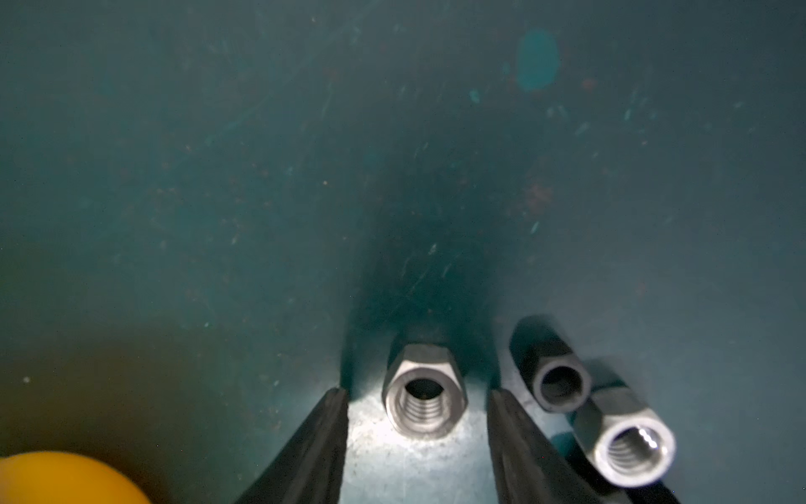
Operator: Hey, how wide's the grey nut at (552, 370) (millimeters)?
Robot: The grey nut at (552, 370): about 17mm.
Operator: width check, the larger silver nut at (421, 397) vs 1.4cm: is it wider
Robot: Yes
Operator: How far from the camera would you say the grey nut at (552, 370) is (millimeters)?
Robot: It's roughly 91mm from the lens.
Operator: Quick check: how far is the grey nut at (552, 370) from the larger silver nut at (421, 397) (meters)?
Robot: My estimate is 0.044m.
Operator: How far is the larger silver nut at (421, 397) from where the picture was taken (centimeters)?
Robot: 9.6cm.
